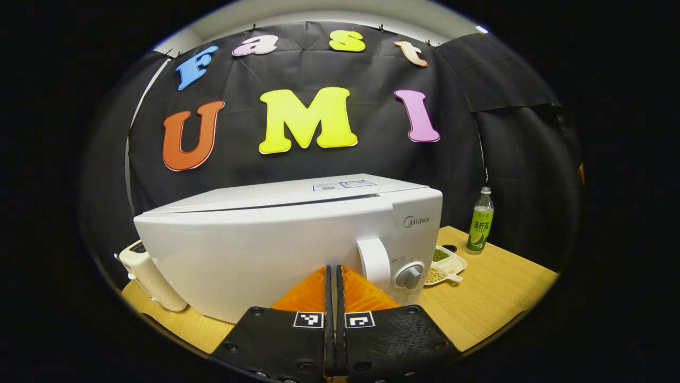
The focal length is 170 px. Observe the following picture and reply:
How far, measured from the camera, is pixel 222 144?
473mm

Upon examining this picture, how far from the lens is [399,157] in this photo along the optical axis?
607 millimetres

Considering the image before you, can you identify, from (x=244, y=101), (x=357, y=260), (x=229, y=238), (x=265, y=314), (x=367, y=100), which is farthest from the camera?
(x=367, y=100)

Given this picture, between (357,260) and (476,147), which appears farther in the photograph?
(476,147)

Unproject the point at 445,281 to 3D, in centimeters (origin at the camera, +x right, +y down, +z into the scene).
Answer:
(24.1, 22.5, 28.1)

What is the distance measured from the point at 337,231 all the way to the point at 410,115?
0.67 metres

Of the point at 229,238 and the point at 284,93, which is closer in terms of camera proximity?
the point at 229,238

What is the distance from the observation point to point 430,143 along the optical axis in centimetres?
61.7

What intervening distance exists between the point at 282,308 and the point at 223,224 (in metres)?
0.10

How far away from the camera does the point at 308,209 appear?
0.14 meters

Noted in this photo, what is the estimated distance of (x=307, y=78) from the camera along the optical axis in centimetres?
51.7

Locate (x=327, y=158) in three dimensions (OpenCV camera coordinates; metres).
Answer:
(-0.041, -0.138, 0.574)

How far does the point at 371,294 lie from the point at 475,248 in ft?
1.45

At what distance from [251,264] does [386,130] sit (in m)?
0.64

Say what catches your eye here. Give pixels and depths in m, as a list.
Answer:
- microwave (287, 239): 0.135 m

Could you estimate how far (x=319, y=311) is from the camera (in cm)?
7.5

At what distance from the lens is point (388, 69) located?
1.852ft

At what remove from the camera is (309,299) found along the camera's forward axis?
8.9 cm
